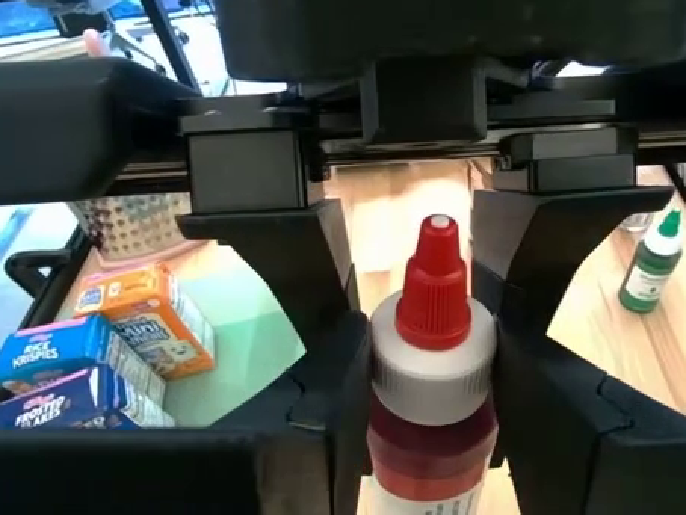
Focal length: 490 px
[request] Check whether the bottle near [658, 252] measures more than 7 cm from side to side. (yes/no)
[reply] No.
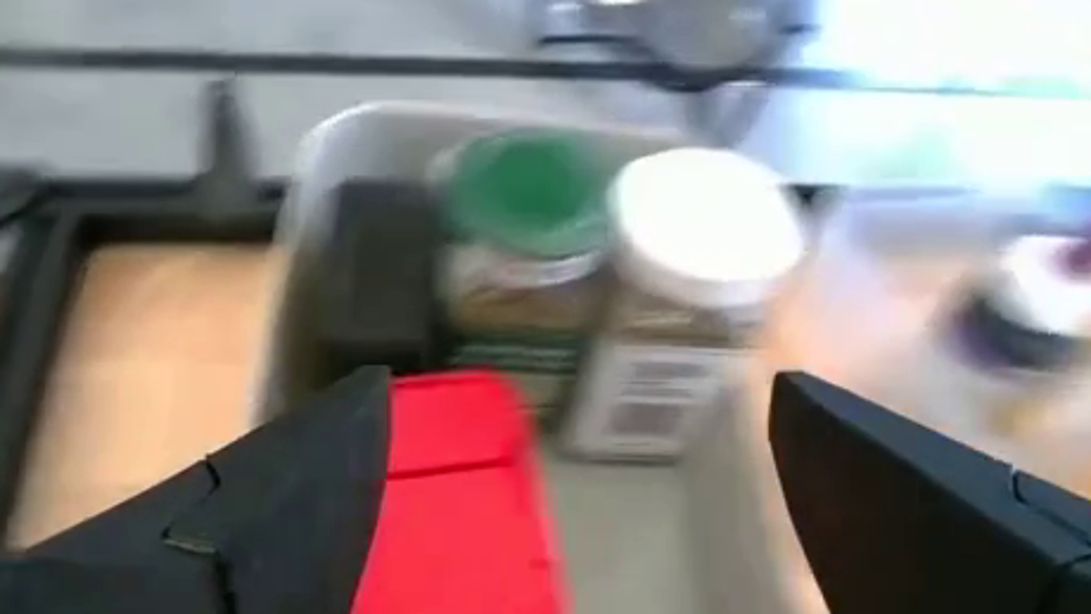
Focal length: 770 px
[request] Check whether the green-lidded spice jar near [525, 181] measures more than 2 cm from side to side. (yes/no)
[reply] Yes.
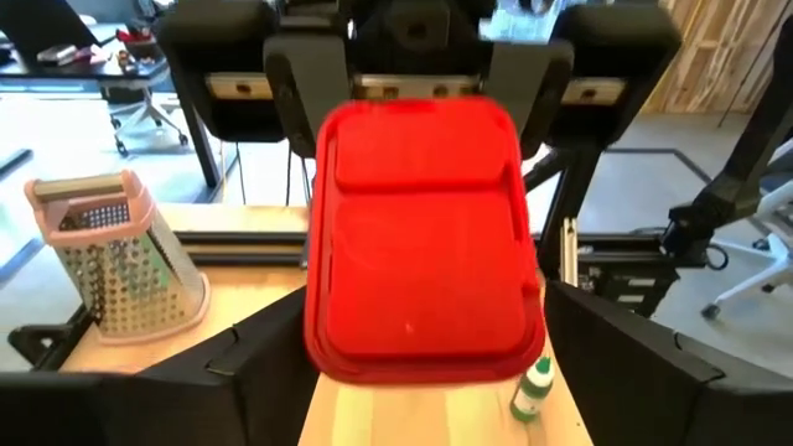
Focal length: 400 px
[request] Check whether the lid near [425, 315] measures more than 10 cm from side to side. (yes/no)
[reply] No.
